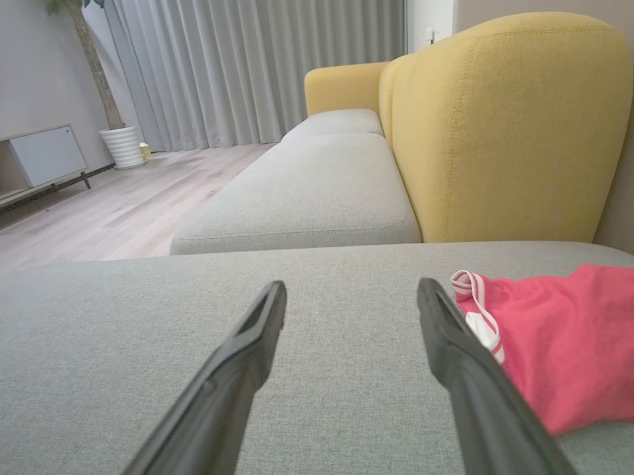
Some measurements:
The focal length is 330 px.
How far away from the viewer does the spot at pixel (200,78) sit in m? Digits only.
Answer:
3.76
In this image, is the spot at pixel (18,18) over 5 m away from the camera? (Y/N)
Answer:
N
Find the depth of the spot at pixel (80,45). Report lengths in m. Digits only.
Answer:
3.22
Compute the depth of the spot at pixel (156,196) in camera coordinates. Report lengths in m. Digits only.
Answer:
2.37
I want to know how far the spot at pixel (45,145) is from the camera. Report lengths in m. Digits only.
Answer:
2.43
